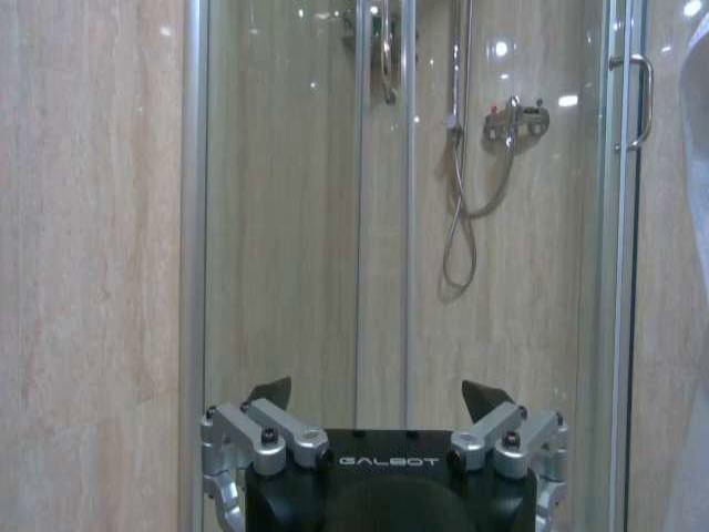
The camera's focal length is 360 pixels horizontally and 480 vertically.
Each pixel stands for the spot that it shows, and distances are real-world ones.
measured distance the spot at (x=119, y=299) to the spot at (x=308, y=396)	342 millimetres.
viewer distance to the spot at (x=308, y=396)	641 millimetres.
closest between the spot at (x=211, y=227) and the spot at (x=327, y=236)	The spot at (x=327, y=236).
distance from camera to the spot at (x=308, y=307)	647 millimetres.
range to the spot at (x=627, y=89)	778 millimetres.
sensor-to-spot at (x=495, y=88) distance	1254 millimetres.
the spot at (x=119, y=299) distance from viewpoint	608 millimetres.
